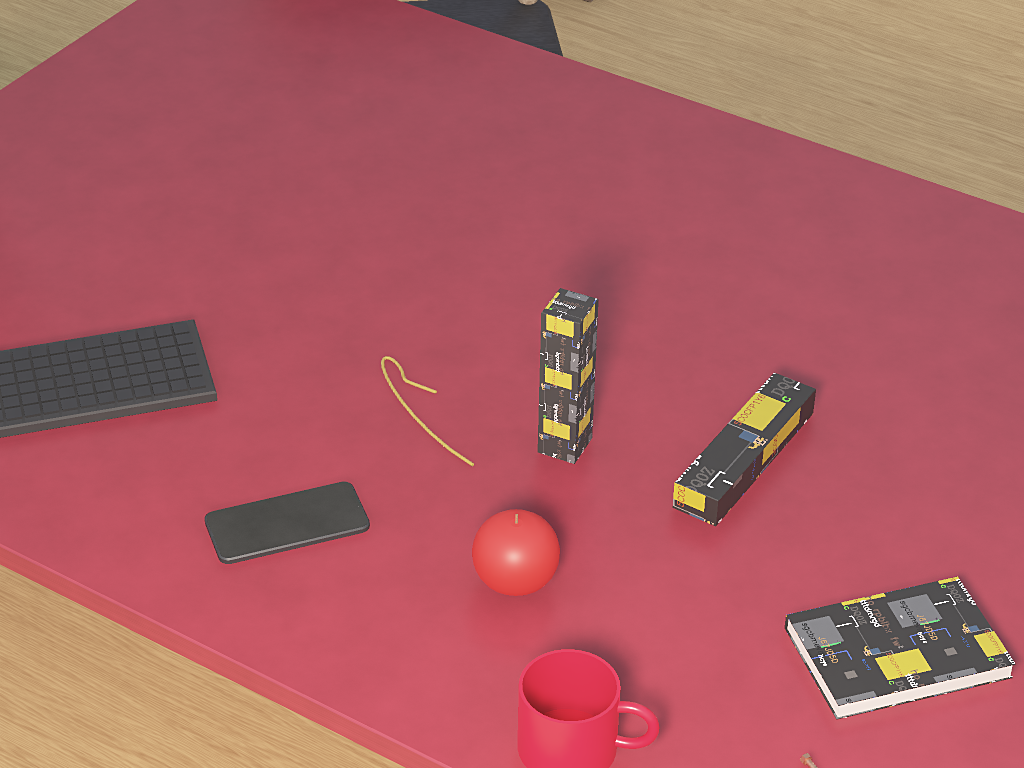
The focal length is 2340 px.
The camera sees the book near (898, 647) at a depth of 2.16 m.
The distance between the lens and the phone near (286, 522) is 2.29 m.
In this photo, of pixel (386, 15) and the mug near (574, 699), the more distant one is pixel (386, 15).
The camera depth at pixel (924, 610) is 2.19 m.
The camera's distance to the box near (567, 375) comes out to 2.31 m.
